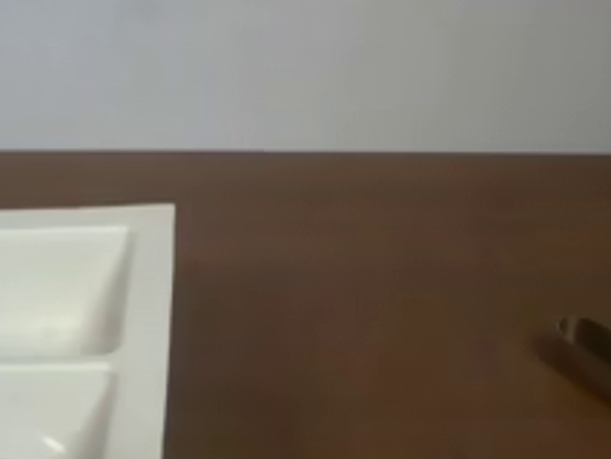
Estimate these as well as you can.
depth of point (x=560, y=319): 45.8 centimetres
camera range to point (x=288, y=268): 49.6 centimetres
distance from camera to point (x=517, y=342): 44.0 centimetres
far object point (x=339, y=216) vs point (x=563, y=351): Point (x=339, y=216)
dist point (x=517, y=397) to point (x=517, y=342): 4.2 centimetres
